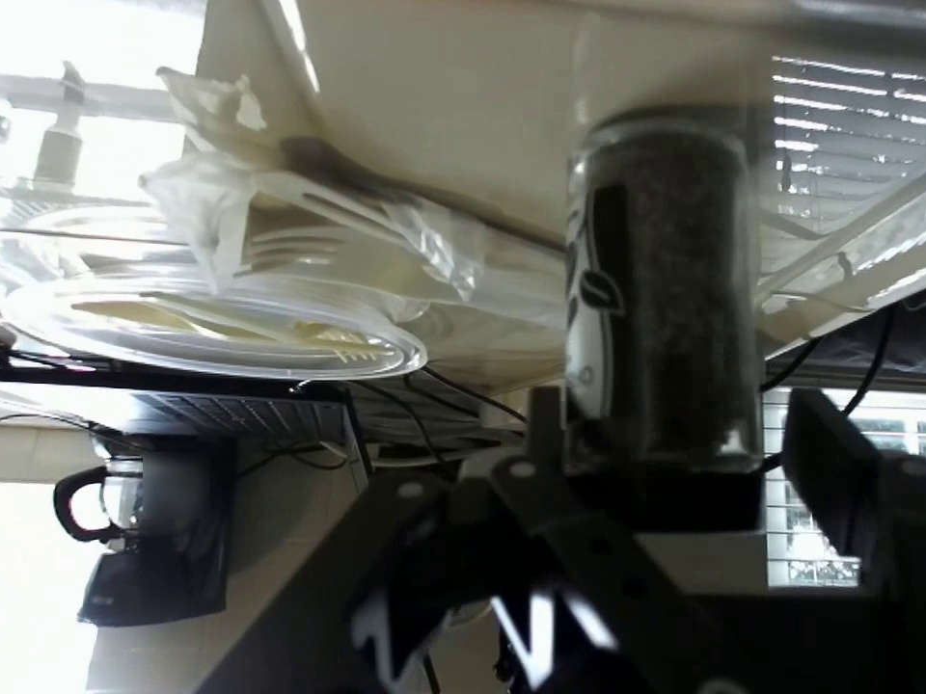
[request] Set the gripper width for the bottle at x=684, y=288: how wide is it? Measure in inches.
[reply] 1.6in
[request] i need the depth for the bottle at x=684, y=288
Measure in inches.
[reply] 5.6in
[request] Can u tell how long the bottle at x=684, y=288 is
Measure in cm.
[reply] 7.7cm
